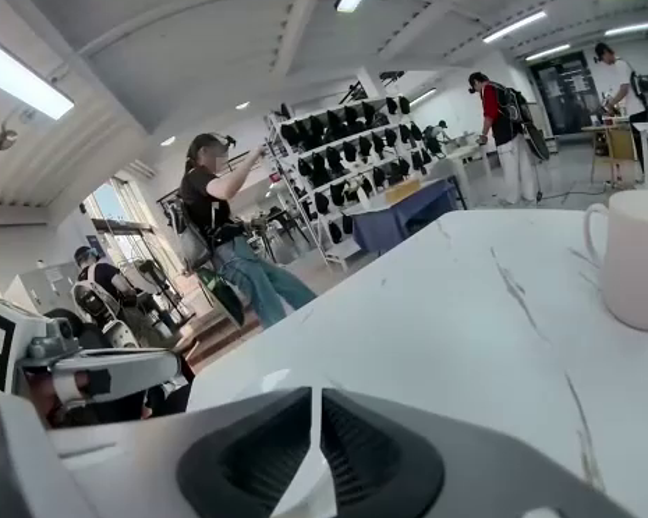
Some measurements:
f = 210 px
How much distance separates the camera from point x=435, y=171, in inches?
79.5 in.
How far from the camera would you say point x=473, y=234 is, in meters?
0.345 m.
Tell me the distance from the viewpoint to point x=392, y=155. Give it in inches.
107.7 in.
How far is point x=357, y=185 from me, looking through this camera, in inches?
74.1 in.
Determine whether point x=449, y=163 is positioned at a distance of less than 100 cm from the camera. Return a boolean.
False
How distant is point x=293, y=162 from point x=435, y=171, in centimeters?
150.9 cm.
